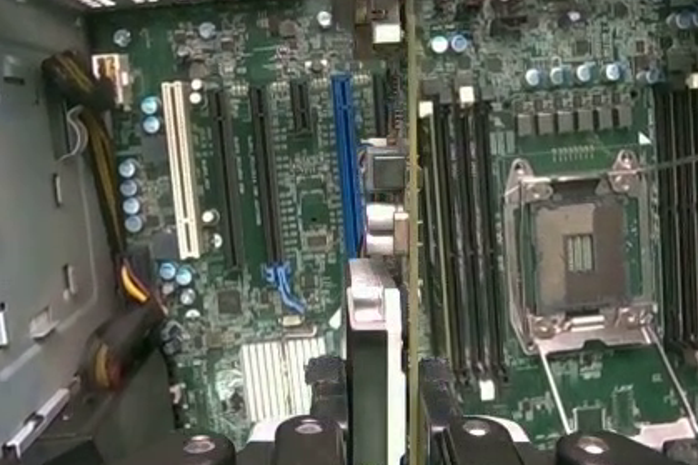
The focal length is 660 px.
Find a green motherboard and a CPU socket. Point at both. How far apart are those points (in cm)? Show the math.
Green motherboard: pixel (563, 60), depth ≈ 33.3 cm
CPU socket: pixel (578, 242), depth ≈ 34.1 cm
Gap across the image ≈ 9.4 cm
Depth gap = 34.1 - 33.3 = 0.8 cm
Distance = sqrt(gap across the image^2 + depth gap^2) = sqrt(9.4^2 + 0.8^2) = 9.4 cm
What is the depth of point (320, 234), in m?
0.334
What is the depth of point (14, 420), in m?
0.214
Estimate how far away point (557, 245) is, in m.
0.339
